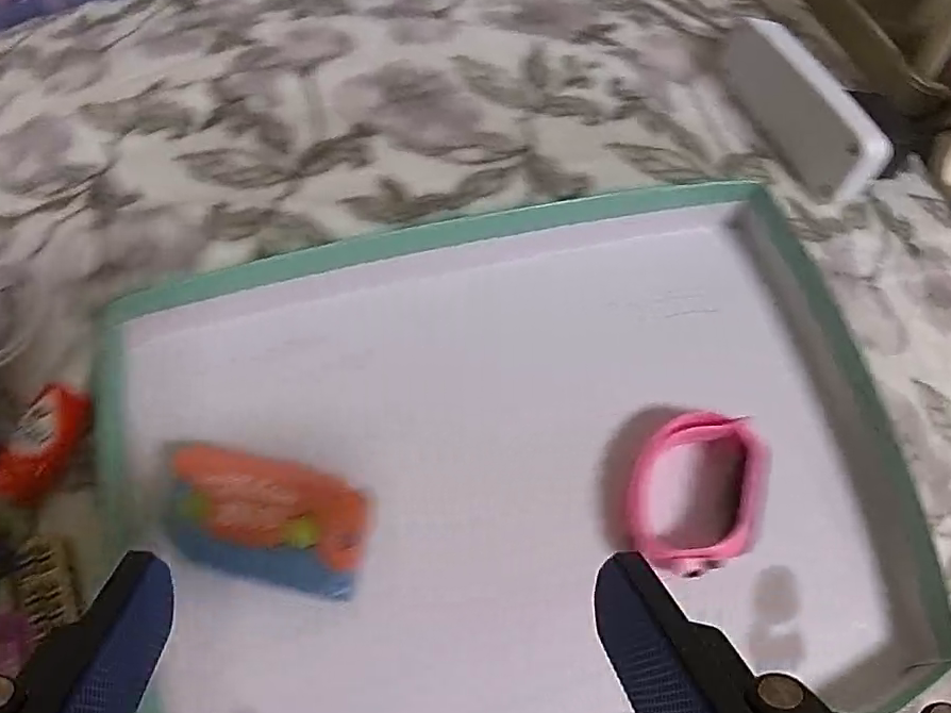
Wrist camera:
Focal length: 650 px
<question>Is the orange-blue case near (267, 516) too wide for the robot's fingers, which open to 0.027 m? True or false?</question>
<answer>True.</answer>
<question>The direction from the tray near (850, 366) to the pink watch in the image: down or up?</question>
<answer>Down.</answer>
<question>how far and which way, in camera directions (left/right, up/down, forward/back), is the orange-blue case near (267, 516) from the tray near (850, 366)?</question>
<answer>0.234 m to the left; 0.051 m down; 0.015 m back.</answer>
